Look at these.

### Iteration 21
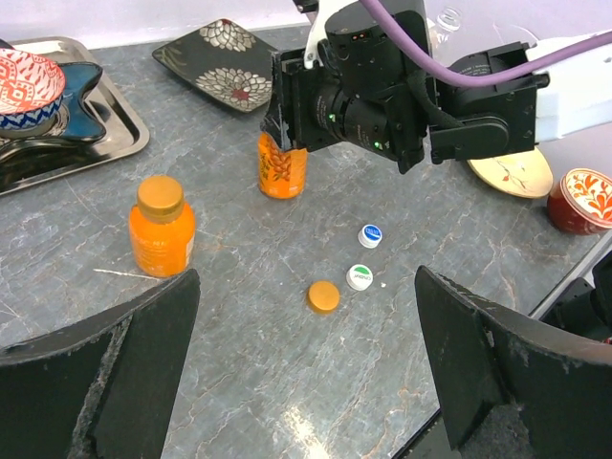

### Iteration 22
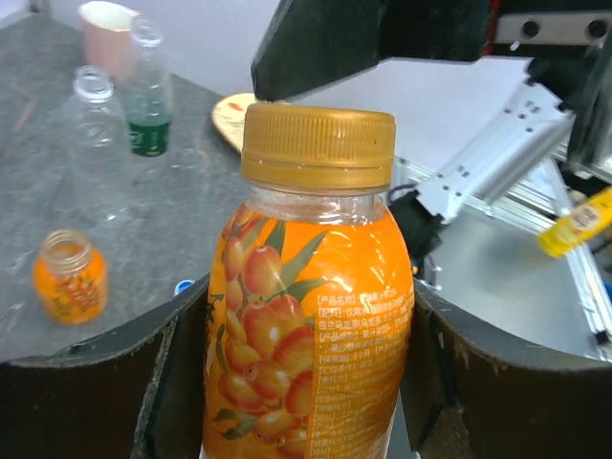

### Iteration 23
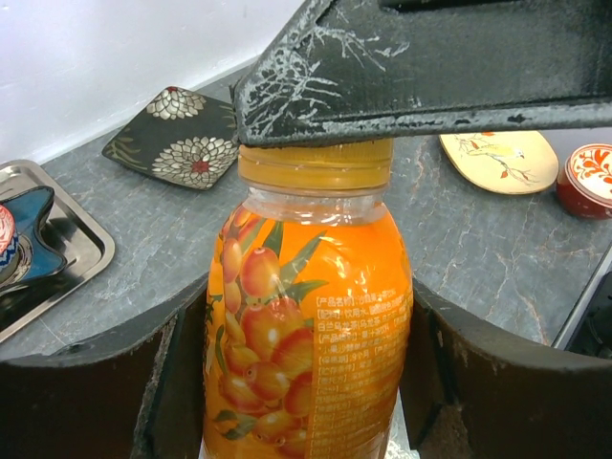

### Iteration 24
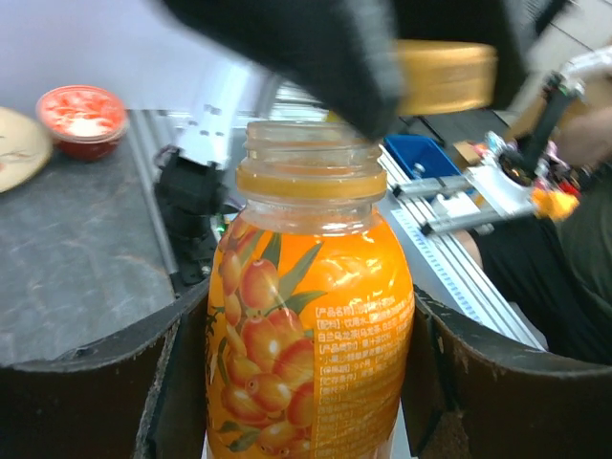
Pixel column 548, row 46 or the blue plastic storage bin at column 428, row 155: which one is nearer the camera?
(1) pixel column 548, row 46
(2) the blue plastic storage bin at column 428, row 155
(2)
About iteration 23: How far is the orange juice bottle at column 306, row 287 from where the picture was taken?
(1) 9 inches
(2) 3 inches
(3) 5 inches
(2)
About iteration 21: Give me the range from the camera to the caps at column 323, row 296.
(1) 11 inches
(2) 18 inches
(2)
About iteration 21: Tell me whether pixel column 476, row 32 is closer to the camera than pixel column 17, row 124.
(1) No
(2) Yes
(1)
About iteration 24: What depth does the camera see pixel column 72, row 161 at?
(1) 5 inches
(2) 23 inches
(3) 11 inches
(2)
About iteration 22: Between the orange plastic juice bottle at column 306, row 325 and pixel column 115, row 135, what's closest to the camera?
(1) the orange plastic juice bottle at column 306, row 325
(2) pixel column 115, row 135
(1)
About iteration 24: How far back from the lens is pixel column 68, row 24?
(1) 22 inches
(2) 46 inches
(1)
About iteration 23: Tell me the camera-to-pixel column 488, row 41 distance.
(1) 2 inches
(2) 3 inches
(2)
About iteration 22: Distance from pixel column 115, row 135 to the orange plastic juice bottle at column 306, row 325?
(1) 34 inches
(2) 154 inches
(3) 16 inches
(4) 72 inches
(3)
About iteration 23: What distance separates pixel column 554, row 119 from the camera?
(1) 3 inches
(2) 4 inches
(1)
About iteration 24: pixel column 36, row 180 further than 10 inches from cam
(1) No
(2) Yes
(2)
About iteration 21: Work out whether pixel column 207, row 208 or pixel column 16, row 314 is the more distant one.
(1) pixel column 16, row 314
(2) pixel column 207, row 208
(2)
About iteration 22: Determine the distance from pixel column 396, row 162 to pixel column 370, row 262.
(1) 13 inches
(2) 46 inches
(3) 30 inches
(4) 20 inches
(3)
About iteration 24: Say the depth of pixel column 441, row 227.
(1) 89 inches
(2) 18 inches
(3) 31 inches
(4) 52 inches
(3)
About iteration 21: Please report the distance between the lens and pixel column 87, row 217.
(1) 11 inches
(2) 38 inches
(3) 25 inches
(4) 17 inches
(4)
